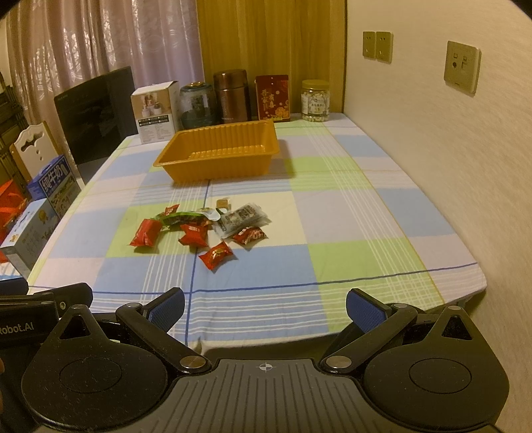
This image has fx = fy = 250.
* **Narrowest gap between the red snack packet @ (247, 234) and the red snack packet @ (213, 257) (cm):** 1.9
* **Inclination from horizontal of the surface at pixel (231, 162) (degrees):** 70
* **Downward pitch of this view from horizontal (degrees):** 40
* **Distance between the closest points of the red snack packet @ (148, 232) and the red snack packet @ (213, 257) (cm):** 9.3
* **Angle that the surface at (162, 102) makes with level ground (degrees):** 90
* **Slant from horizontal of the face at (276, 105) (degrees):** 89
